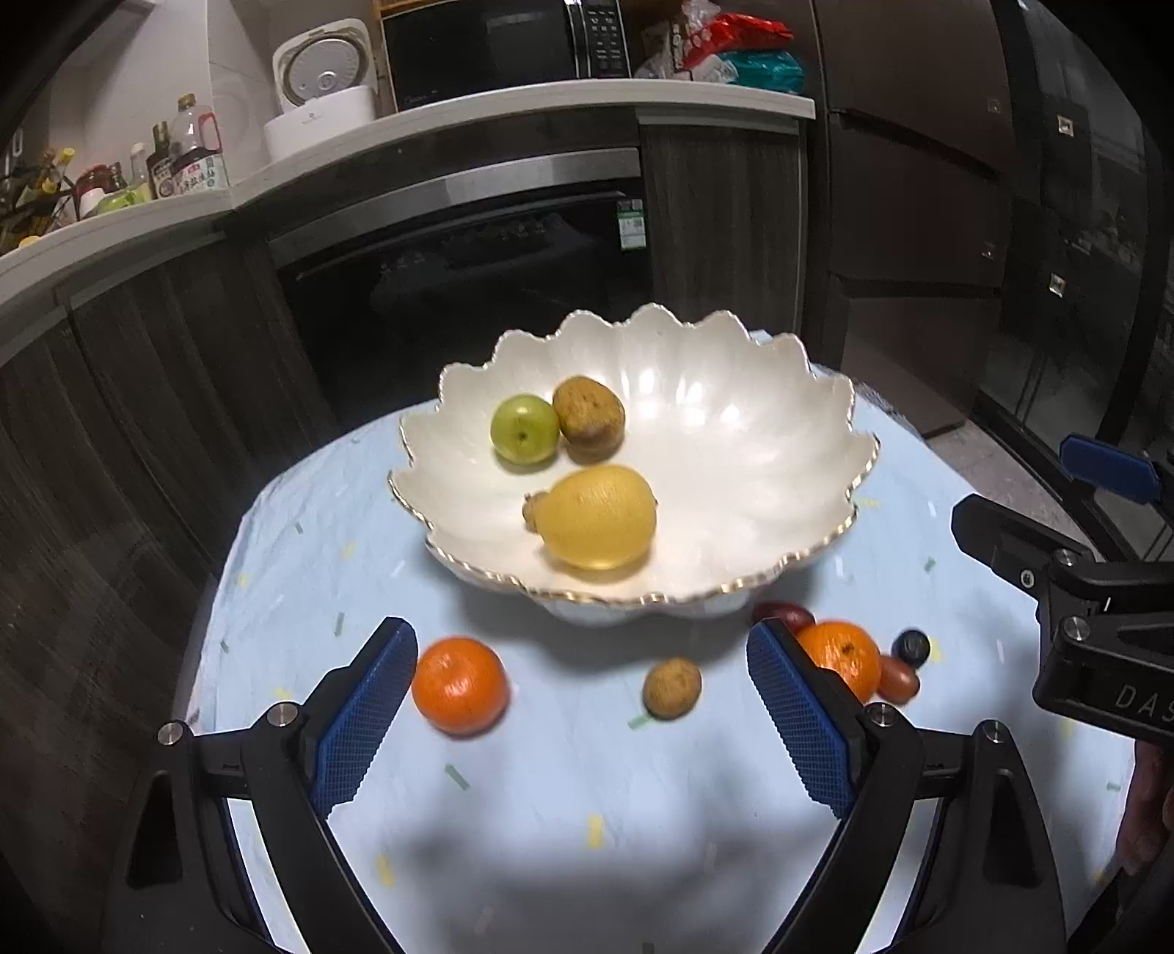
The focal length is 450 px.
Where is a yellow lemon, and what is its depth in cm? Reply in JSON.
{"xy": [598, 518], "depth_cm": 21.4}
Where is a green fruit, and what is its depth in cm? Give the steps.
Location: (524, 430)
Opposite edges: (524, 394), (524, 468)
Apparent size = 468 − 394 = 74 px
Physical size ≈ 5.1 cm
Depth = focal length × physical size / apparent size = 450 × 5.1 / 74 = 31.0 cm
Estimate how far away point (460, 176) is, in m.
0.516
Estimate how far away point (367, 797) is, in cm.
16.2
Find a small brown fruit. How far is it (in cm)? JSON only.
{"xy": [671, 688], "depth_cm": 17.7}
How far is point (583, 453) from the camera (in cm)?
32.2
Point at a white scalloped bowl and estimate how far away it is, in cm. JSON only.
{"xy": [770, 456], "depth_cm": 29.0}
